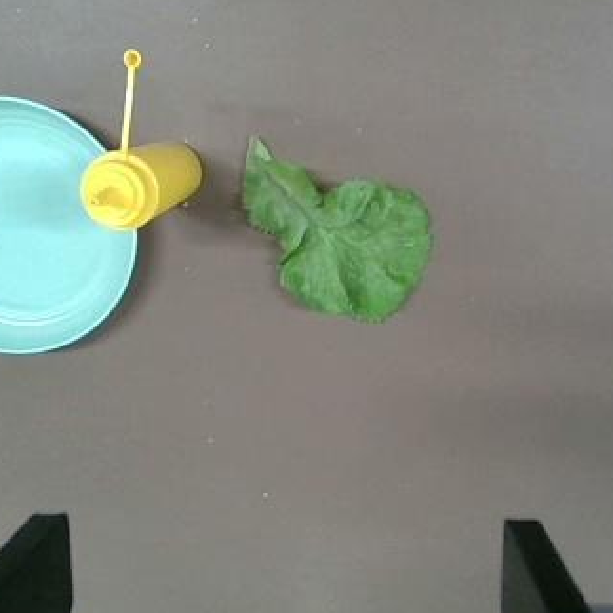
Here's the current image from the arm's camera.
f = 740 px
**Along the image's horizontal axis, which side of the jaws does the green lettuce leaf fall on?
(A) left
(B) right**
B

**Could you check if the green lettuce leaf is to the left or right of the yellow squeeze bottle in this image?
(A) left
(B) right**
B

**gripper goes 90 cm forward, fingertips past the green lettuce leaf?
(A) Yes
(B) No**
A

